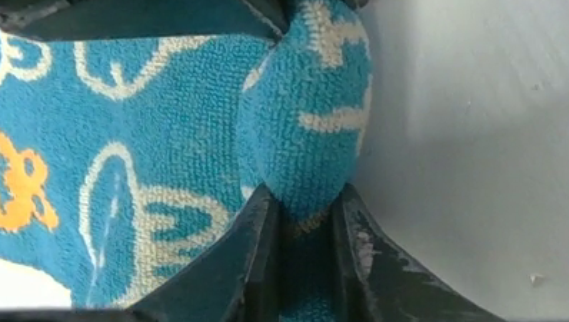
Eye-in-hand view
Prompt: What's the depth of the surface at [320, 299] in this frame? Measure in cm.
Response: roughly 13.5cm

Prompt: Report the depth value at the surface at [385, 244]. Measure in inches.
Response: roughly 3.9in

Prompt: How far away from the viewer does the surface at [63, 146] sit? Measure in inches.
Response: roughly 7.7in

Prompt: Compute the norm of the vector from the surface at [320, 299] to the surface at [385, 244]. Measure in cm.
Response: roughly 3.9cm

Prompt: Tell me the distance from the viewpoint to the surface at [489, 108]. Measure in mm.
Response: roughly 121mm

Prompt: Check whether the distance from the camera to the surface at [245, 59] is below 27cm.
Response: yes

